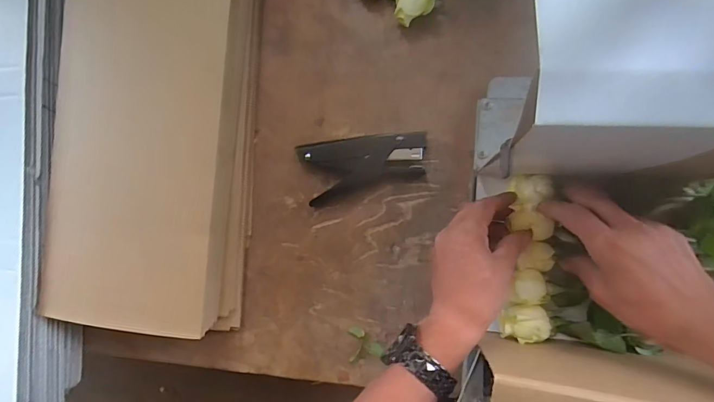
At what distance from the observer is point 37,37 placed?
1.596ft

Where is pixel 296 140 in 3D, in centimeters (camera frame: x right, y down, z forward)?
(-7.7, -7.6, 50.4)

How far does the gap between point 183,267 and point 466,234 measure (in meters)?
0.310

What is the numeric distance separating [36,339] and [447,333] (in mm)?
481

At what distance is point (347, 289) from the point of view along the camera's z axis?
0.490m

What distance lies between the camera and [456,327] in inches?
13.13

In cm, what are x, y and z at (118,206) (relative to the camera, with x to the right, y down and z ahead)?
(-27.7, 0.7, 46.4)

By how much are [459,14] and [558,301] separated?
1.120 ft

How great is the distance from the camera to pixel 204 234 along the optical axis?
0.439 meters

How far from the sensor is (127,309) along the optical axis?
0.461 m

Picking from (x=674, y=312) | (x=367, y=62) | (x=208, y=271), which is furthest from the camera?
(x=367, y=62)

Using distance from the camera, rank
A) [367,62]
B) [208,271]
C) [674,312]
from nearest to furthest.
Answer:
1. [674,312]
2. [208,271]
3. [367,62]

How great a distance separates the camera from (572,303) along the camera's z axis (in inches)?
15.89

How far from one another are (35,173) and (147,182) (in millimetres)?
152

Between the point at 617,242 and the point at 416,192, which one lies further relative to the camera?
the point at 416,192

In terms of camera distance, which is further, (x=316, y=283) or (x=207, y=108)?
(x=316, y=283)

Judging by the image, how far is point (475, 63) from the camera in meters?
0.462

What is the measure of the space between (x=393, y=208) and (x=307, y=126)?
0.150 meters

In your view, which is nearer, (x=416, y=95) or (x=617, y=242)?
(x=617, y=242)

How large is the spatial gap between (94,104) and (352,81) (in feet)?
0.987

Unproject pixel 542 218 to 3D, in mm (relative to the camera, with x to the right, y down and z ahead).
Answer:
(182, 17, 394)

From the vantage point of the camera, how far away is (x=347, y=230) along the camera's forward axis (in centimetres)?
49.2

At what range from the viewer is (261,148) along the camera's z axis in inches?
20.05
